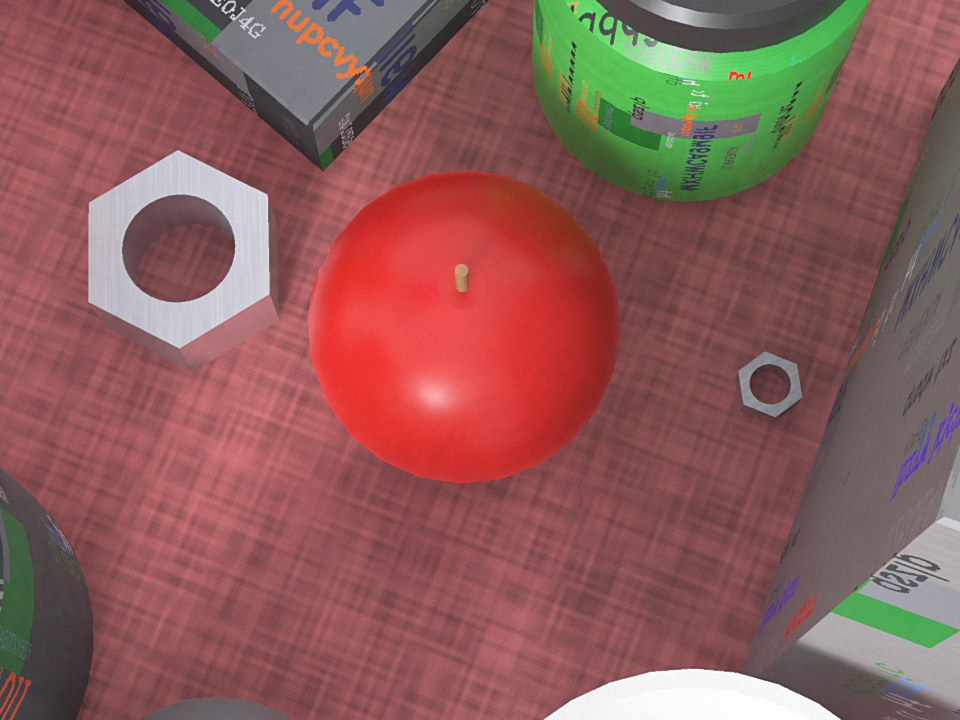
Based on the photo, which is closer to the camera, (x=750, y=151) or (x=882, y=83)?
(x=750, y=151)

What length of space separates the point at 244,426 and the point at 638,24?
0.431 feet

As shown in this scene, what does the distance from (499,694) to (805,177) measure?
0.442ft

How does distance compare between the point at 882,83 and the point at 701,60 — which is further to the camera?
the point at 882,83

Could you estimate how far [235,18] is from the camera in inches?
17.72

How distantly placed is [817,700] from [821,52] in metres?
0.125

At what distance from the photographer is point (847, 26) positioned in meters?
0.396

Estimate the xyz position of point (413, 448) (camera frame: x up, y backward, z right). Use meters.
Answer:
(-0.017, -0.411, -0.013)

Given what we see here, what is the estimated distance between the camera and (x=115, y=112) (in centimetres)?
47.4

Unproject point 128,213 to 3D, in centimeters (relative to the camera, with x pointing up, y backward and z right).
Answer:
(3.1, -44.6, -7.5)

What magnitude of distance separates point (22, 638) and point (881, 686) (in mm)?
152

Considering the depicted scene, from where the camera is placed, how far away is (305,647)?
1.452 feet

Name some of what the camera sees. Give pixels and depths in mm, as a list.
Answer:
- nut (161, 211): 454 mm

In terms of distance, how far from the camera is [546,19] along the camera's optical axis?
1.380 feet

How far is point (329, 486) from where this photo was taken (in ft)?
1.481

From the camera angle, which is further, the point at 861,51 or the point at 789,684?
the point at 861,51

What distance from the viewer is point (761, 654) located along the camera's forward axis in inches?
16.02

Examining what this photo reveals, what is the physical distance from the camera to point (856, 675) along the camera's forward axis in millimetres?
358
